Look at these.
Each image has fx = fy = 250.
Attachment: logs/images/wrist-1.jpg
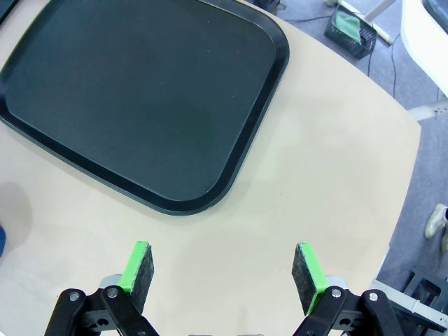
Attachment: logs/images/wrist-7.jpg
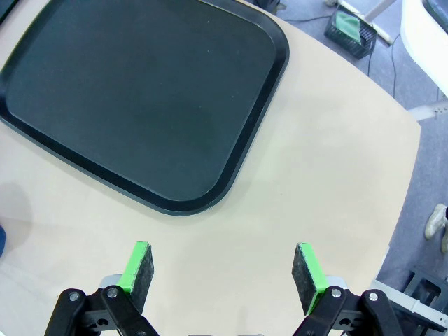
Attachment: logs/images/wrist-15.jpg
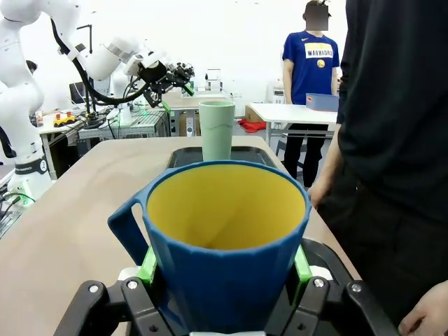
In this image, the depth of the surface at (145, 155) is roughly 725 mm.
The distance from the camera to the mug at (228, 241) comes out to 155 mm.
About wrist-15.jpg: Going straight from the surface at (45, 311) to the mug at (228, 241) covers 270 mm.
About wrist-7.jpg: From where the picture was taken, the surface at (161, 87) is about 265 mm away.
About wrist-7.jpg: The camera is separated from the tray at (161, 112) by 264 mm.
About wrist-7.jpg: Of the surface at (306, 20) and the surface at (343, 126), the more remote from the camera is the surface at (306, 20).
